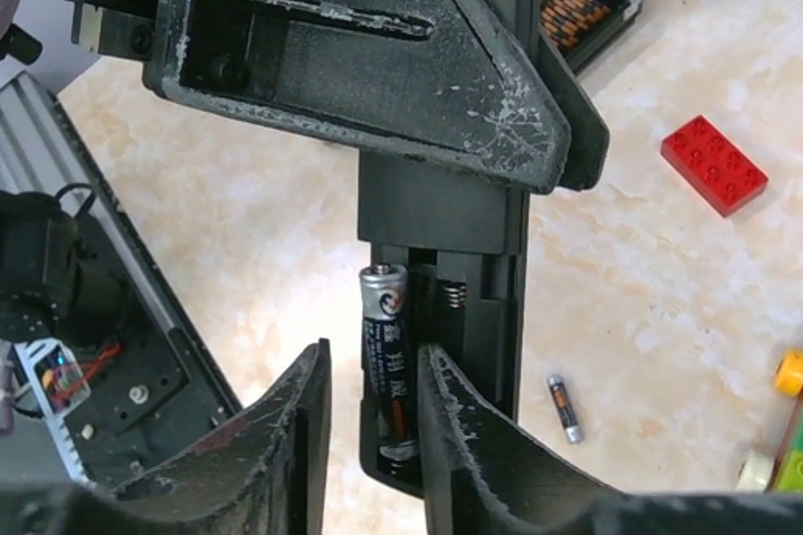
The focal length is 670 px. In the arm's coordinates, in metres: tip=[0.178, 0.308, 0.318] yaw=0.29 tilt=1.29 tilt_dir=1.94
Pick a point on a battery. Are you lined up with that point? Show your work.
Battery: pixel (385, 278)
Going straight down, the gripper lands at: (374, 356)
Offset right in the image: about 0.007 m
Offset up in the image: about 0.012 m
Image right, in the arm's axes = (cos(yaw), sin(yaw)) = (cos(0.29), sin(0.29)) = (0.958, 0.286)
Image up, in the arm's axes = (-sin(yaw), cos(yaw)) = (-0.286, 0.958)
Move = offset right * image right + offset up * image up = 0.007 * (0.958, 0.286) + 0.012 * (-0.286, 0.958) = (0.003, 0.013) m
New position = tip + move = (0.178, 0.308) + (0.003, 0.013) = (0.181, 0.321) m
Length of the move = sqrt(0.003^2 + 0.013^2) = 0.013 m
Lined up (within 0.02 m)? 0.013 < 0.02, so yes
